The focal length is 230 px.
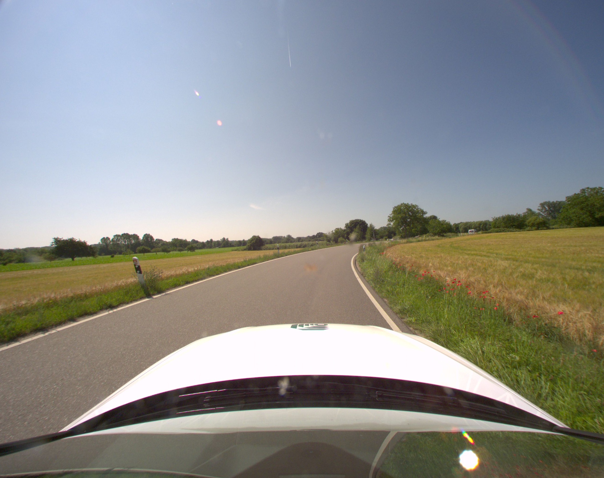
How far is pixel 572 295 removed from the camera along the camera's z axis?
4984 mm

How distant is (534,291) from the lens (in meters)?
5.06

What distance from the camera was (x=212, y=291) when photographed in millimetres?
6639

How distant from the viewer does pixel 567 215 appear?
7524cm

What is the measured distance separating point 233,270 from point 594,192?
115889mm

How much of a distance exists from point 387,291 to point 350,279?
2327mm

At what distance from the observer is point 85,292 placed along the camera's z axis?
29.9 feet

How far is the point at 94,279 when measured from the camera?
1456 centimetres

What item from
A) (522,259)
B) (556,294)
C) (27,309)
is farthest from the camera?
(522,259)

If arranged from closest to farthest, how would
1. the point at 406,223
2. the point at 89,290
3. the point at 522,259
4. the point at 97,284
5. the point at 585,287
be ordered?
the point at 585,287 < the point at 89,290 < the point at 97,284 < the point at 522,259 < the point at 406,223

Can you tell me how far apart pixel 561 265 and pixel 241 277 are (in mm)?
13472

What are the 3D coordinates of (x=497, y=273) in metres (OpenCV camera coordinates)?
(6.77, 1.24, 7.99)

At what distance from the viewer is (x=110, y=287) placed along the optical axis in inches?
408

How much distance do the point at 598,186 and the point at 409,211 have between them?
62.7 meters

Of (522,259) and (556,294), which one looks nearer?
(556,294)

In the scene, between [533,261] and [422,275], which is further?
[533,261]

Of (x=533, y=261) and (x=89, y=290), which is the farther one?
(x=533, y=261)

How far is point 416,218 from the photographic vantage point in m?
71.3

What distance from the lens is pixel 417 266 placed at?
9.58m

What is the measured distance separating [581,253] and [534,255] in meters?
1.87

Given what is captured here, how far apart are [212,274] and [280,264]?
14.5ft

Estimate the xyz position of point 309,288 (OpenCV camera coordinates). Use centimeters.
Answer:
(10, 156, 699)

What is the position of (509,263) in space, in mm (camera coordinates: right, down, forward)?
(9271, 1154, 10289)
